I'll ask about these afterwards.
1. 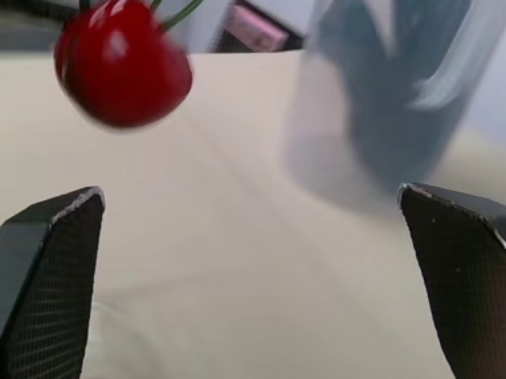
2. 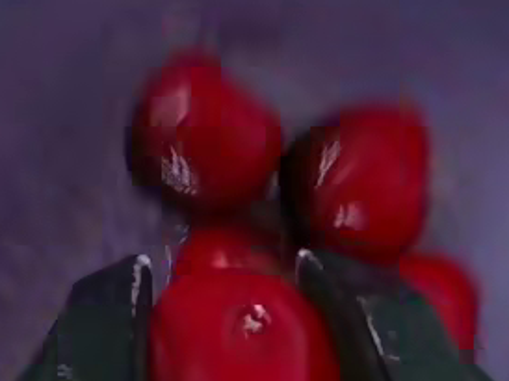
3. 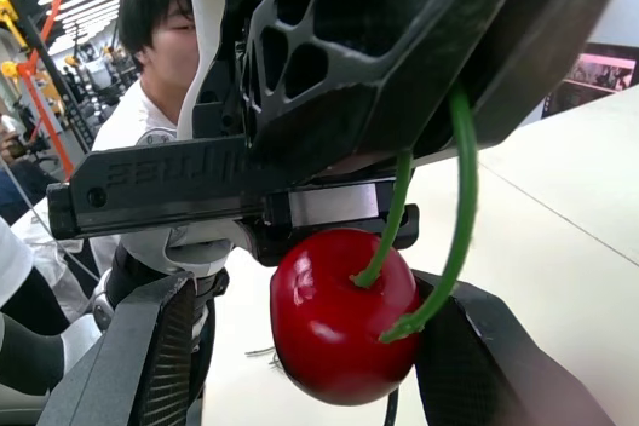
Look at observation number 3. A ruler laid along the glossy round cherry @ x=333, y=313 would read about 3.1 cm.
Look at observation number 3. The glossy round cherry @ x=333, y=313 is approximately 2.2 cm in width.
